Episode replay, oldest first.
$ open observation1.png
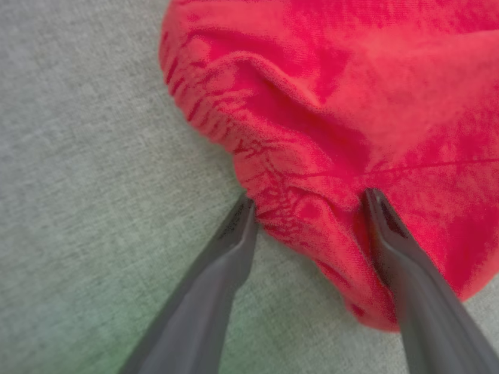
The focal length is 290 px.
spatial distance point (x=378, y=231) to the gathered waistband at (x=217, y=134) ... 2.2 inches
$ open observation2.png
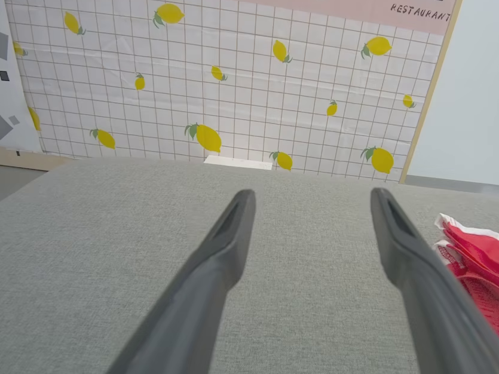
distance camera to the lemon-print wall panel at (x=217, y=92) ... 35.6 inches
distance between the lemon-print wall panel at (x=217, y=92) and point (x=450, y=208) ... 28.5 inches
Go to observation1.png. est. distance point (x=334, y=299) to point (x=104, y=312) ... 2.7 inches
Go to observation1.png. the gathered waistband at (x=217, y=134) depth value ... 3.7 inches
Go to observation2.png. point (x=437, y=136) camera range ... 39.5 inches
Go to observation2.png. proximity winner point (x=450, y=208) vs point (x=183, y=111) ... Point (x=450, y=208)
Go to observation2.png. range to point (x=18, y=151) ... 44.0 inches
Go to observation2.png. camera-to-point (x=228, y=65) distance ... 33.8 inches
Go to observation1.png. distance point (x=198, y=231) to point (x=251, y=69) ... 2.1 inches
